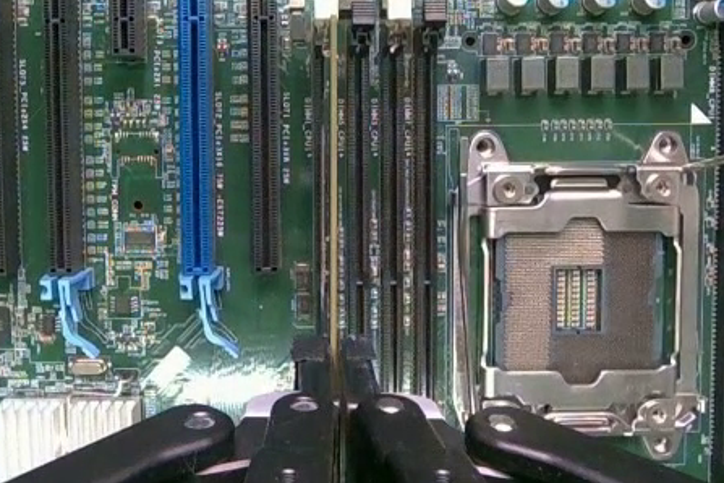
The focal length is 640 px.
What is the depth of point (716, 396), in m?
0.20
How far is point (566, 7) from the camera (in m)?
0.20
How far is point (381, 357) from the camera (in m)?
0.20
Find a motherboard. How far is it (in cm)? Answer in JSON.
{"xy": [274, 91], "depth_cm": 19.4}
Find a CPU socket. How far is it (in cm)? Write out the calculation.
Pixel: (583, 252)
Endpoints: (482, 296), (699, 294)
Span in the image = sqrt((699 - 482)^2 + (296 - 294)^2) = 217 px
Actual span: about 6.8 cm
Distance from the camera = focal length * actual span / span in the image = 640 * 6.8 / 217 = 20.1 cm
